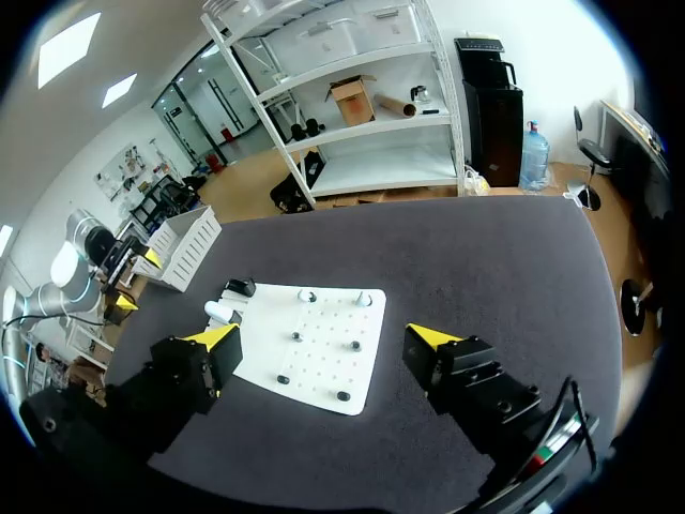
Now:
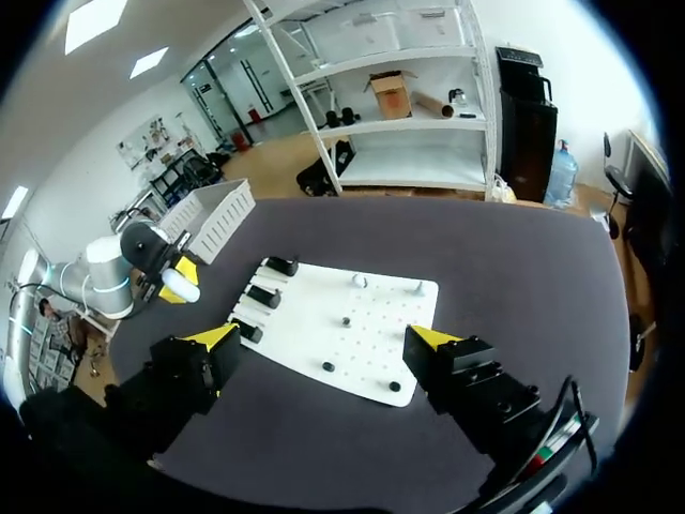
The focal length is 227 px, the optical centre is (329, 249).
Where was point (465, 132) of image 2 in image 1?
[430, 128]
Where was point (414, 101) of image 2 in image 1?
[377, 103]
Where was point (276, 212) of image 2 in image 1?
[240, 235]
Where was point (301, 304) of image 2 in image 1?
[257, 322]
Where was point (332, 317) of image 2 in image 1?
[284, 333]
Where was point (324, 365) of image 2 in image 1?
[279, 378]
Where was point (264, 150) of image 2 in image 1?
[239, 169]
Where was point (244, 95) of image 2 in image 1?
[215, 115]
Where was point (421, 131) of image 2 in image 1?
[386, 133]
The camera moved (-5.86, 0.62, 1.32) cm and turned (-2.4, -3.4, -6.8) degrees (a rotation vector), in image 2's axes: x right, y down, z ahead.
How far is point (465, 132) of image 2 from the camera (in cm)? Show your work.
Match in image 1: (430, 128)
Lens distortion: too large to triangulate
Estimated depth: about 132.9 cm
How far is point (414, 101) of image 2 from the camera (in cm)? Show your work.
Match in image 1: (377, 103)
Lens distortion: too large to triangulate
Estimated depth: about 127.8 cm
